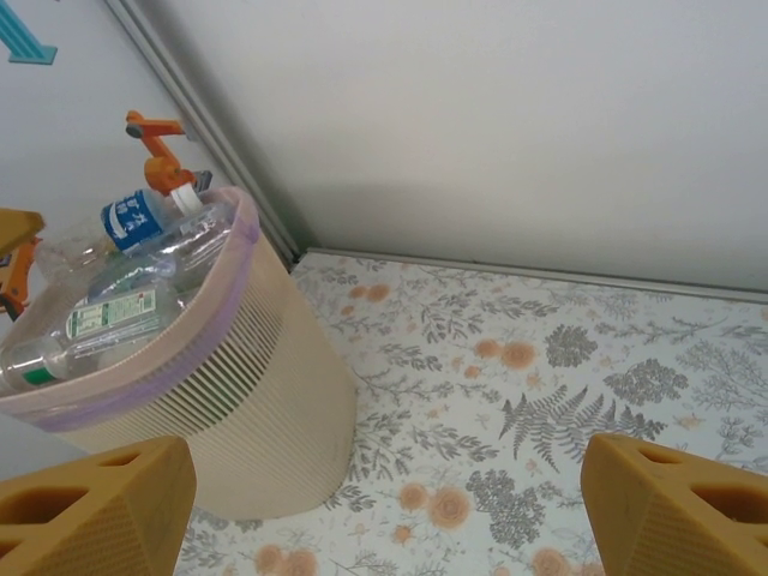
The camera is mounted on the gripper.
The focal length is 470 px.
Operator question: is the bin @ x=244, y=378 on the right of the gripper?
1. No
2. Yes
1
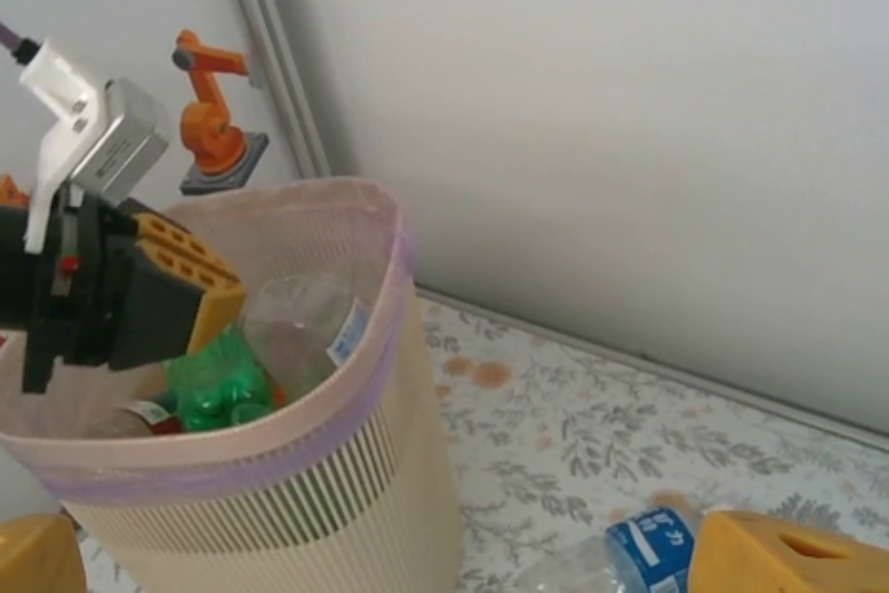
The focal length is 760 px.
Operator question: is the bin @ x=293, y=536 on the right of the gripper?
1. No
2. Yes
1
